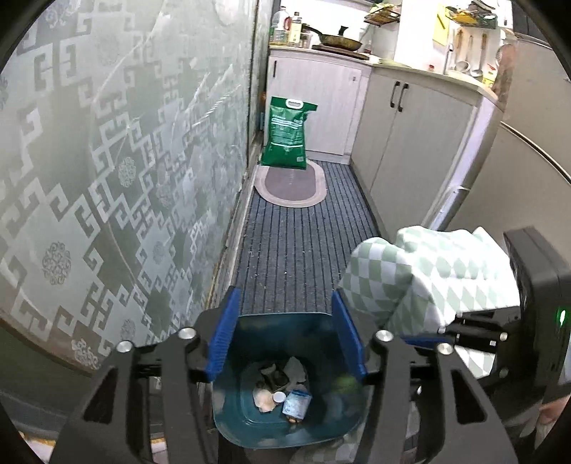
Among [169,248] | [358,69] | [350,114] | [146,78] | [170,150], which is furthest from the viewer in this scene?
[350,114]

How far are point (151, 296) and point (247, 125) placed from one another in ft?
2.527

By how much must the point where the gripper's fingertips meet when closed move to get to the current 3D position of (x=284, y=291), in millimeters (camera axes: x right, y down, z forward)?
(4, 145, 571)

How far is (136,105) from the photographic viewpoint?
147mm

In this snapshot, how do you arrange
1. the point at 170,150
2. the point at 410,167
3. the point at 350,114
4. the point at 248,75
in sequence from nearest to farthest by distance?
the point at 170,150 < the point at 248,75 < the point at 410,167 < the point at 350,114

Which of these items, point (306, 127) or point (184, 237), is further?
point (306, 127)

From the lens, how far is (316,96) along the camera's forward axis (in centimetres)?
108.6

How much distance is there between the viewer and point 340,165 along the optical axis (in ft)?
4.538

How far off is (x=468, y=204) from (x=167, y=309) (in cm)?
74.7

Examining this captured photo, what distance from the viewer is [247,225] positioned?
89.9cm

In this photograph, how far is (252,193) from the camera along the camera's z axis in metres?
1.030

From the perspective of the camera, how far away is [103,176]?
0.129m

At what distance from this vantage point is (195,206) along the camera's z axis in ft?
1.201

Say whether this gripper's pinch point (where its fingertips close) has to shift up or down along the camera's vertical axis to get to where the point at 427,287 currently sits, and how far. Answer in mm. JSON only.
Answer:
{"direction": "down", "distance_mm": 22}

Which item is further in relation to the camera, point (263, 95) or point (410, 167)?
point (263, 95)

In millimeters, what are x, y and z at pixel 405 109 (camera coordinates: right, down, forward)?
(487, -507, 669)

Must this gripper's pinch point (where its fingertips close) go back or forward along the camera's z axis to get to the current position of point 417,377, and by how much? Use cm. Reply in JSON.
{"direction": "back", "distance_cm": 7.4}

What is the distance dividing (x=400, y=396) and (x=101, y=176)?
0.219 meters

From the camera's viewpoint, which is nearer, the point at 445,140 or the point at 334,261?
the point at 445,140

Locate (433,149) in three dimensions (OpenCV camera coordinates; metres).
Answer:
(0.472, -0.274, 0.530)

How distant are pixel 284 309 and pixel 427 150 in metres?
0.699

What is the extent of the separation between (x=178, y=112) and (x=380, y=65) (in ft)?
3.658

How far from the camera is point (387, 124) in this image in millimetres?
836

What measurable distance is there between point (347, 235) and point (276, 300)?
433 millimetres

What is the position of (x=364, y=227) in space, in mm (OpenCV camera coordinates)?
(372, -40, 960)

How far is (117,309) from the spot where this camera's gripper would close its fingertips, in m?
0.165

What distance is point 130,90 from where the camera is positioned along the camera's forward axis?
129 mm
